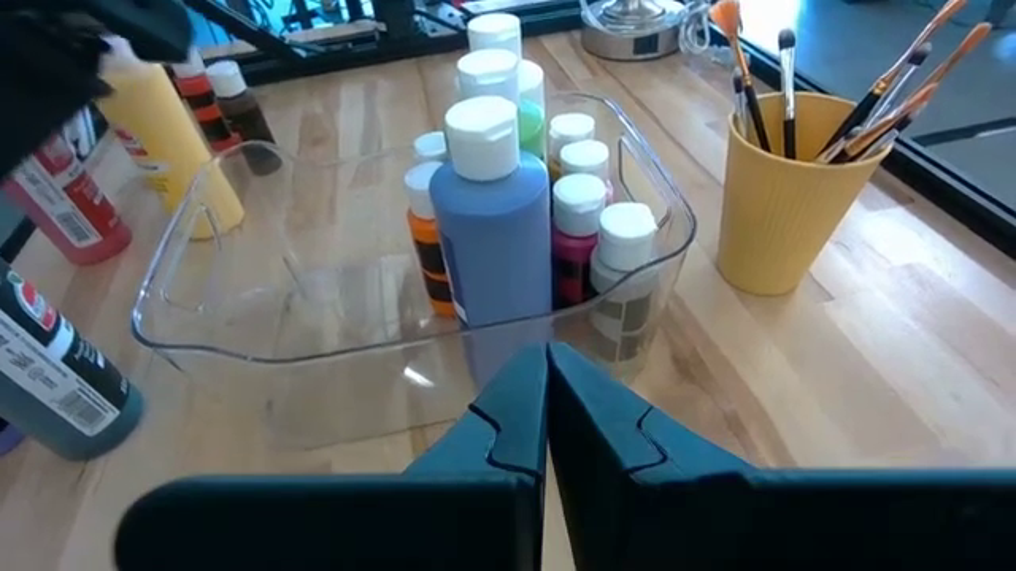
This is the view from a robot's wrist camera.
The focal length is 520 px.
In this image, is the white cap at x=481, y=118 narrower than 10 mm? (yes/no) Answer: no
